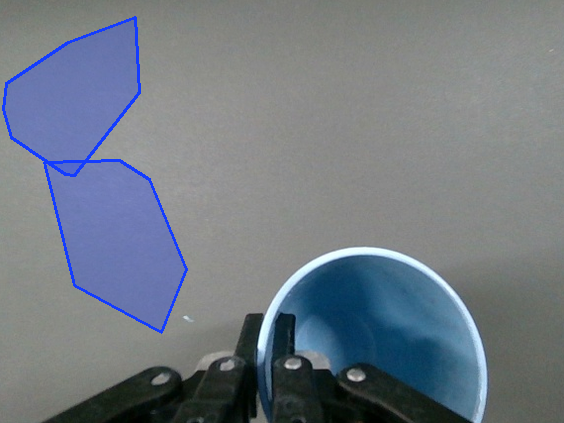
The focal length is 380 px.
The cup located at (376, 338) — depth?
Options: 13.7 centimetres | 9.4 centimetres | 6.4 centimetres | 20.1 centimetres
20.1 centimetres
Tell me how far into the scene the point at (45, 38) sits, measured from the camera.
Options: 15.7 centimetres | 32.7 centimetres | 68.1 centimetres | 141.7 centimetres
32.7 centimetres
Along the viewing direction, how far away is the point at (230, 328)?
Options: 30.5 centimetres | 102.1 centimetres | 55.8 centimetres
30.5 centimetres
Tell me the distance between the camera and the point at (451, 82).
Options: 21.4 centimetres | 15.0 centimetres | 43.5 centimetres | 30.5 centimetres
30.5 centimetres
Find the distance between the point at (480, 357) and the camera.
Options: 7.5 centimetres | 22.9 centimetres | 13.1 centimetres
13.1 centimetres
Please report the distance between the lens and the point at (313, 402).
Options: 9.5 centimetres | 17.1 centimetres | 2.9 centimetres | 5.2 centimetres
9.5 centimetres
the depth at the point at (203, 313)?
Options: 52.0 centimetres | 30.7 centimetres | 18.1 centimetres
30.7 centimetres
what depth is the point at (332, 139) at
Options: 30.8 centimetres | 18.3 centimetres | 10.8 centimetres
30.8 centimetres
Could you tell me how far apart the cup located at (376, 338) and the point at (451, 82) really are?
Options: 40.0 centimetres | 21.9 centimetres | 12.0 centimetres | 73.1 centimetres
21.9 centimetres
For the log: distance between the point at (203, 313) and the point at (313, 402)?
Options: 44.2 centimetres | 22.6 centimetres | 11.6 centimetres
22.6 centimetres
